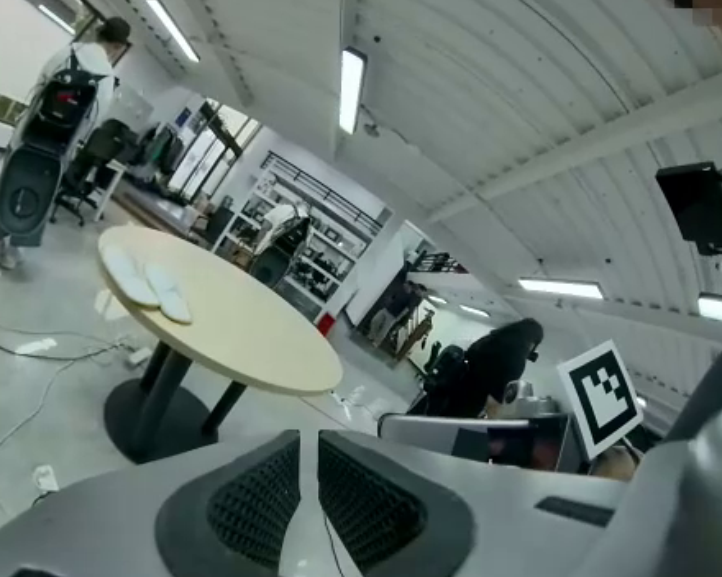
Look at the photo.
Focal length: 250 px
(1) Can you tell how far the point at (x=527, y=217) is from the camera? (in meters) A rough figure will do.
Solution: 2.7 meters
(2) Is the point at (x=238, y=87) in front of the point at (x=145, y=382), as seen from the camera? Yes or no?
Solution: no
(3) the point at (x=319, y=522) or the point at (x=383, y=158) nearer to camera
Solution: the point at (x=319, y=522)
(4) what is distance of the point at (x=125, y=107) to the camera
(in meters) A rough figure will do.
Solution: 2.6 meters
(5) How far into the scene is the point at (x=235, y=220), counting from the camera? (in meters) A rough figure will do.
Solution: 3.5 meters
